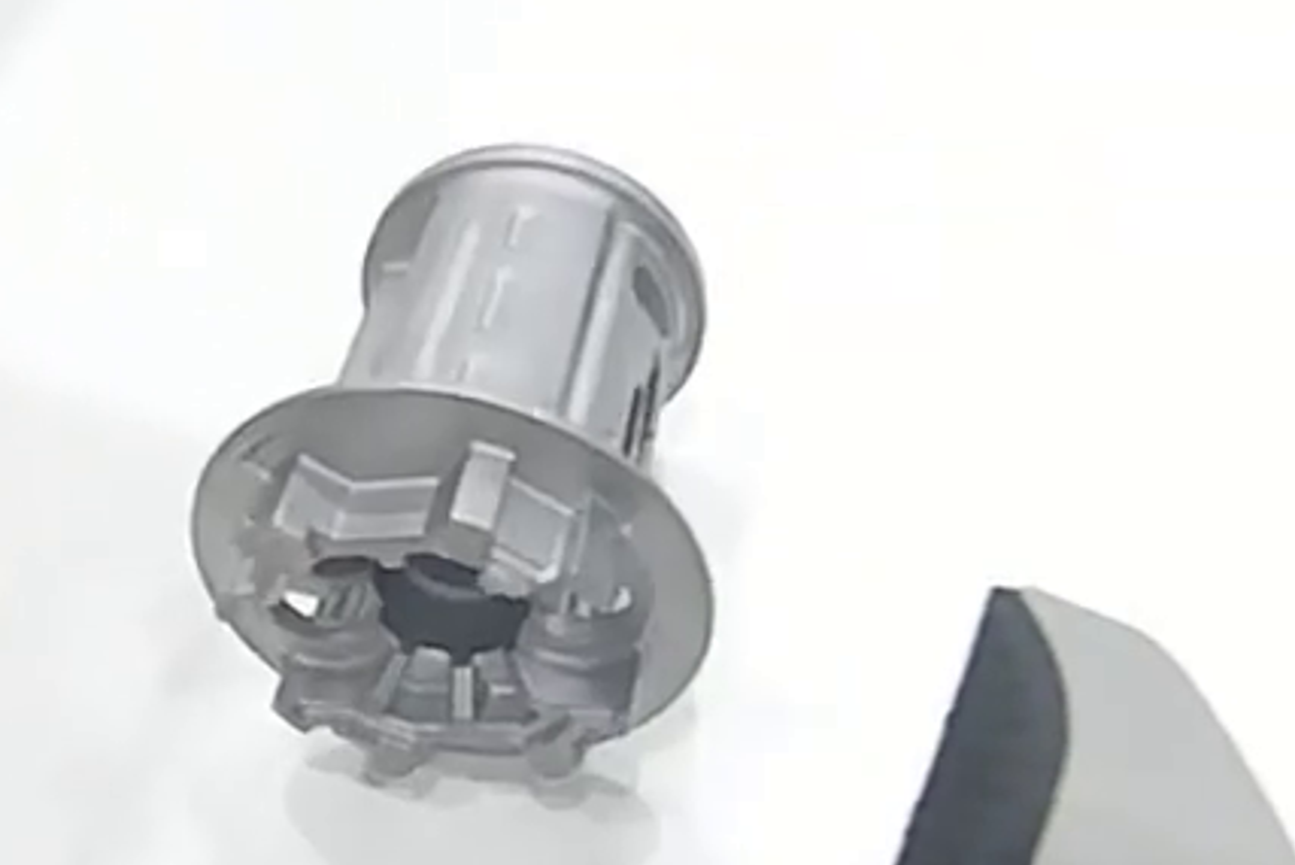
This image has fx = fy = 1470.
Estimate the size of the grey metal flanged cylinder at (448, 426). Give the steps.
Actual size ≈ 7.4 cm
Edge pixels: (441, 161), (458, 761)
Size in pixels = √((458 - 441)² + (761 - 161)²) = 600 px
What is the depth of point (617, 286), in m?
0.172
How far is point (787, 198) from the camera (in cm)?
22.7
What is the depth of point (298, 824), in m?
0.184
